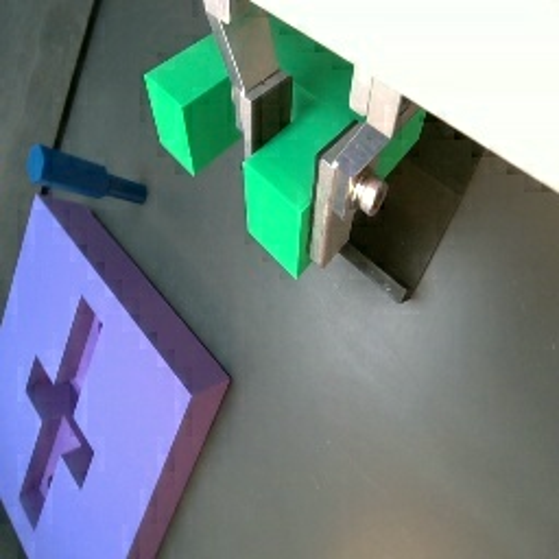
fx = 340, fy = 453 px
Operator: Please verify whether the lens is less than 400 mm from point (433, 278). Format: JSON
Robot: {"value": true}
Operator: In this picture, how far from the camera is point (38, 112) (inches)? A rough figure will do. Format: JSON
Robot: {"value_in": 15}
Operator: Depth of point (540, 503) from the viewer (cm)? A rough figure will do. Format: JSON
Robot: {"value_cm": 19}
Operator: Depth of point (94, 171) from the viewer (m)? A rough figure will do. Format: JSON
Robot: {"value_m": 0.28}
